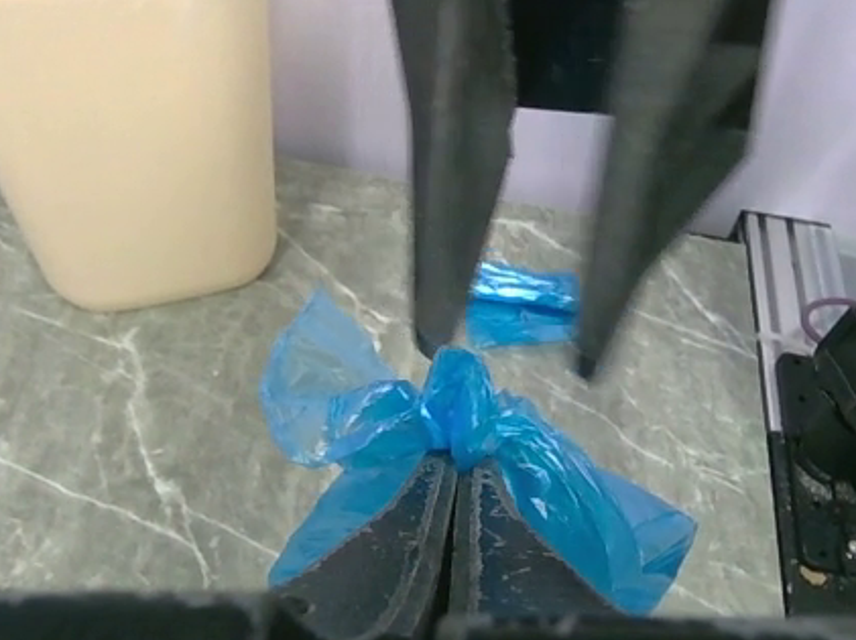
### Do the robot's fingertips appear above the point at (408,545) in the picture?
Yes.

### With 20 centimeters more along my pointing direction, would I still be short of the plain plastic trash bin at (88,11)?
Yes

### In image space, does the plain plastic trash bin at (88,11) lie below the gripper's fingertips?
No.

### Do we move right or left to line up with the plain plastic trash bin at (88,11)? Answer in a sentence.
Relative to my fingers, the plain plastic trash bin at (88,11) is on my left.

